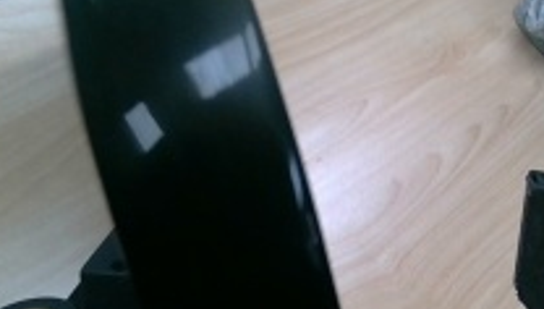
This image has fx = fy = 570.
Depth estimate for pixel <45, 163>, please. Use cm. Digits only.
34.0
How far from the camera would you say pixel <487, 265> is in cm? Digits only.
36.8
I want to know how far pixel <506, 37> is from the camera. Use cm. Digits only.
47.9
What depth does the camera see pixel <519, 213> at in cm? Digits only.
39.4
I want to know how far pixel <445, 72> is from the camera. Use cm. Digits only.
44.5
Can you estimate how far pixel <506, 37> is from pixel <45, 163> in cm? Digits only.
37.3
